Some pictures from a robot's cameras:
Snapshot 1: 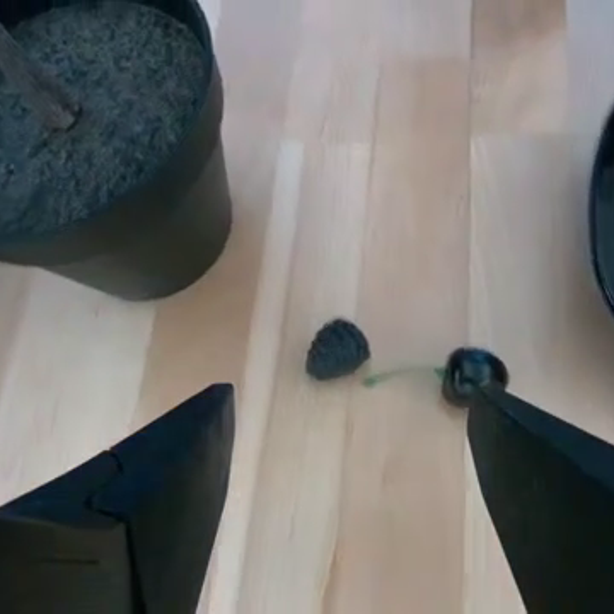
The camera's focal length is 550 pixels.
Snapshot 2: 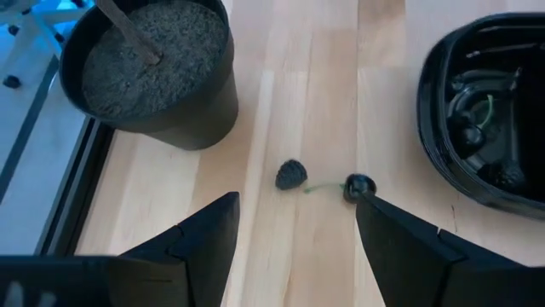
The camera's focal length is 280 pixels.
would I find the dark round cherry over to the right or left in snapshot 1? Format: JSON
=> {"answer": "right"}
